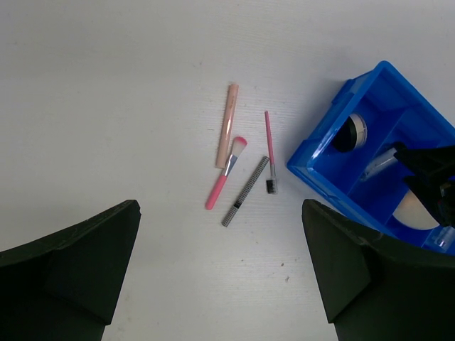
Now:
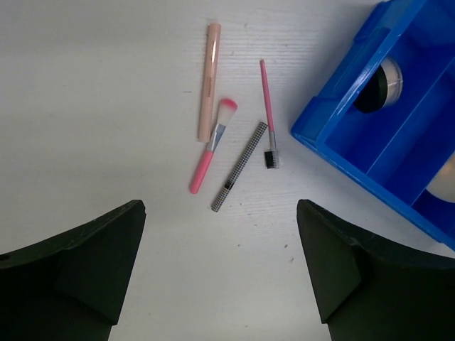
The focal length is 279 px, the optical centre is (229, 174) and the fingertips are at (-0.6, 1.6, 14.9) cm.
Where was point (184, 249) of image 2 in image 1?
[196, 260]
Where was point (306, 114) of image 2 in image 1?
[298, 151]
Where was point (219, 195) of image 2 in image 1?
[229, 212]
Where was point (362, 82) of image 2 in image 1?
[337, 126]
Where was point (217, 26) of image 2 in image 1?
[236, 86]
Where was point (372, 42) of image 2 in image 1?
[342, 102]
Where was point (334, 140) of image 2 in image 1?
[320, 168]
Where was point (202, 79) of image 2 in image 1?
[222, 122]
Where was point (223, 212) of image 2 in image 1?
[231, 227]
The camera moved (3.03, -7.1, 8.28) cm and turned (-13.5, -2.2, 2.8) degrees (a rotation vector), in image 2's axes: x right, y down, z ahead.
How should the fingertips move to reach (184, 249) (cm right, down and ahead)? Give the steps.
Same point in image 1: (196, 260)
Lens distortion: small
Corrected for the turn = (196, 260) rotated by (13.5, 2.2, -2.8) degrees = (211, 193)
Parallax in y = 193 − 249 = -56 px
Pixels from centre = 193 − 174 = 19 px
Depth = (focal length × move down − pixels from centre × move ahead) / parallax = (279 × (-7.1) − 19 × 8.28) / (-56) = (-1980.9 − 157.32) / (-56) = -2138.22 / (-56) = 38.2 cm
Right of the camera = (x − centre x) × depth / focal length = (184 − 229) × 38.2 / 279 = -6.2 cm
Down from the camera = (y − centre y) × depth / focal length = (249 − 174) × 38.2 / 279 = 10.3 cm
From the fingertips = (right, down, depth) − fingertips = (-6.2, 10.3, 38.2) − (-0.6, 1.6, 14.9) = (-5.6, 8.7, 23.3) cm
Is that point where the fingertips would close? no
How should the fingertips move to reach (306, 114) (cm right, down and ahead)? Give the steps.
Same point in image 1: (298, 151)
Lens distortion: small
Corrected for the turn = (298, 151) rotated by (13.5, 2.2, -2.8) degrees = (310, 78)
Parallax in y = 78 − 114 = -36 px
Pixels from centre = 78 − 174 = -96 px
Depth = (focal length × move down − pixels from centre × move ahead) / parallax = (279 × (-7.1) − (-96) × 8.28) / (-36) = (-1980.9 − (-794.88)) / (-36) = -1186.02 / (-36) = 32.9 cm
Right of the camera = (x − centre x) × depth / focal length = (306 − 229) × 32.9 / 279 = 9.1 cm
Down from the camera = (y − centre y) × depth / focal length = (114 − 174) × 32.9 / 279 = -7.1 cm
From the fingertips = (right, down, depth) − fingertips = (9.1, -7.1, 32.9) − (-0.6, 1.6, 14.9) = (9.7, -8.7, 18.0) cm
Is that point where the fingertips would close? no
